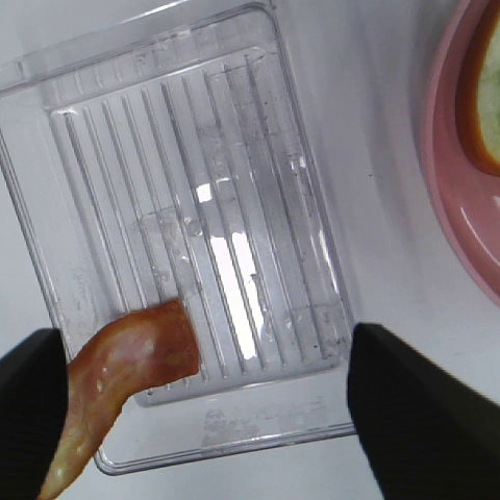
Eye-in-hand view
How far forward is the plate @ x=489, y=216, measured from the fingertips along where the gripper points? approximately 12.9 centimeters
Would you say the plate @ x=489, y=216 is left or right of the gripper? right
